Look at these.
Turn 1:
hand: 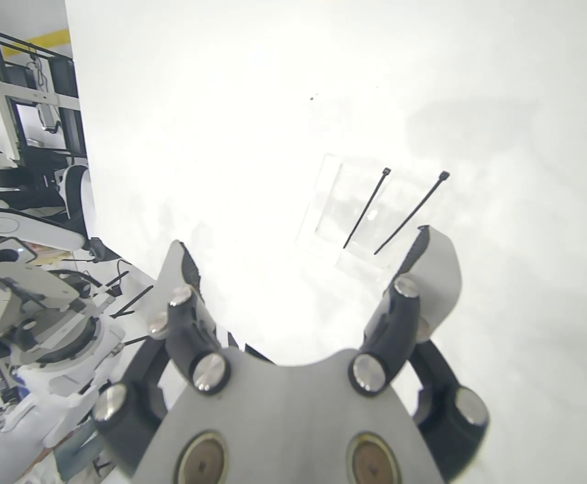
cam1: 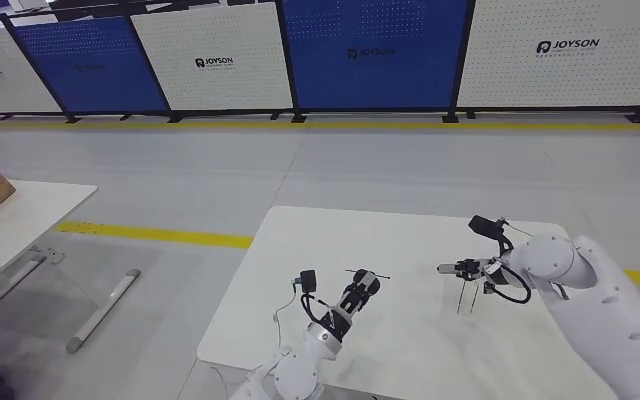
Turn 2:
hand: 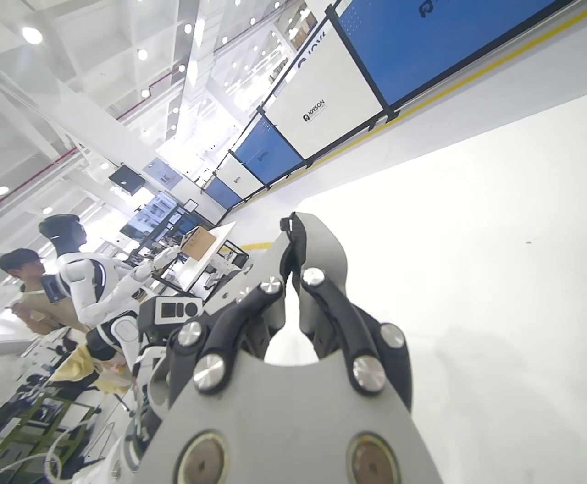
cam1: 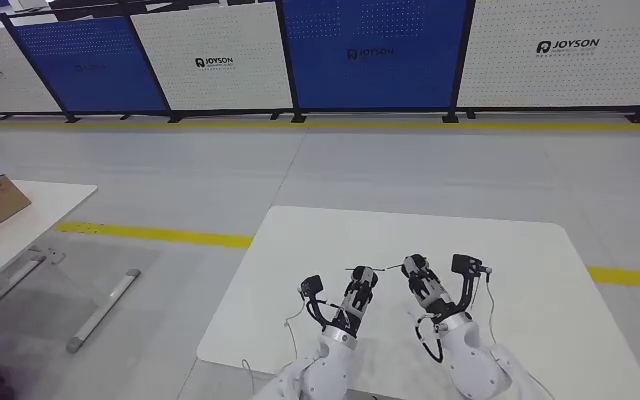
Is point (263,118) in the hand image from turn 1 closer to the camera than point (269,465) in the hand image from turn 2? No
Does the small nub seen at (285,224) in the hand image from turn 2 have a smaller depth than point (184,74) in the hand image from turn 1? Yes
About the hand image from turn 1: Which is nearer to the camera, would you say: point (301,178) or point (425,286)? Point (425,286)
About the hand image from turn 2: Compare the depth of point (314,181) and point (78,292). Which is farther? Point (314,181)
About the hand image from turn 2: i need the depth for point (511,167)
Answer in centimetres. ~26.6 cm
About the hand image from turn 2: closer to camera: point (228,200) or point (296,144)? Point (296,144)
